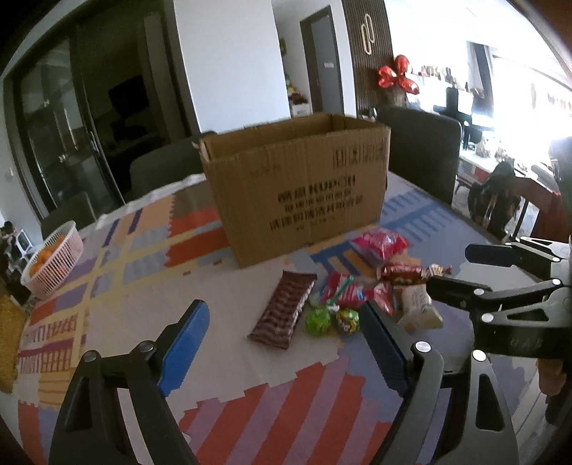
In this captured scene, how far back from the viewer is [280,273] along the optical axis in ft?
0.91

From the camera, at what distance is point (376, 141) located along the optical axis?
234 millimetres

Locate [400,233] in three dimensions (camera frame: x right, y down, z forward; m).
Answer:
(0.176, -0.015, 0.299)

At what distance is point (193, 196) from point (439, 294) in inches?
20.71

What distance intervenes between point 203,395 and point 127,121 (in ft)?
5.73

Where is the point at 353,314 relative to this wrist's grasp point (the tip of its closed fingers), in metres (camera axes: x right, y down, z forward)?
(0.066, 0.032, 0.063)

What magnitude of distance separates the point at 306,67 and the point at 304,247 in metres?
3.62

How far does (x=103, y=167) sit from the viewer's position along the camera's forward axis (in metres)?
1.09

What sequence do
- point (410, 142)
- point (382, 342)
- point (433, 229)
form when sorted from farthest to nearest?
1. point (410, 142)
2. point (433, 229)
3. point (382, 342)

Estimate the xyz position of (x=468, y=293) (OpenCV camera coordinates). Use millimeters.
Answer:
(113, 31, 96)

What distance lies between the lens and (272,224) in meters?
0.26

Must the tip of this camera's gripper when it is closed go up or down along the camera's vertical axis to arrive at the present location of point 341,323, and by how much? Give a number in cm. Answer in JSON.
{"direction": "down", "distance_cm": 4.0}

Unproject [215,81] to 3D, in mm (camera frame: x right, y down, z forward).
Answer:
(-410, -971, 1006)

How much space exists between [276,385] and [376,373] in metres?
0.09

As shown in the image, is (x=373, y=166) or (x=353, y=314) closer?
(x=353, y=314)

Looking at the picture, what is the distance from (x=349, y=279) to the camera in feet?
0.77

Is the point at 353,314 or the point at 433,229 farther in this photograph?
the point at 433,229

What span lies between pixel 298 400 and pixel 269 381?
3.3 centimetres

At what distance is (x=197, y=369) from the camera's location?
189mm

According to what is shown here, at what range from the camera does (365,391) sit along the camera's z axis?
0.15 meters

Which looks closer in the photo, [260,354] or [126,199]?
[260,354]

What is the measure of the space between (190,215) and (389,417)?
467 millimetres

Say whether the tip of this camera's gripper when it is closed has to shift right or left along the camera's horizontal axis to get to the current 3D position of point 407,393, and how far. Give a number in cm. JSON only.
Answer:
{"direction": "right", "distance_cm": 4.2}

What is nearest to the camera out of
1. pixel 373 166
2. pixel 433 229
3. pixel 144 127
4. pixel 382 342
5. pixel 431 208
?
pixel 382 342

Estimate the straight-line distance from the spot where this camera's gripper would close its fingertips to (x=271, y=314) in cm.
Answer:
10.1

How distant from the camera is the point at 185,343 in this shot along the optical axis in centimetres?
8.0

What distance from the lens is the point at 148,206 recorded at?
520mm
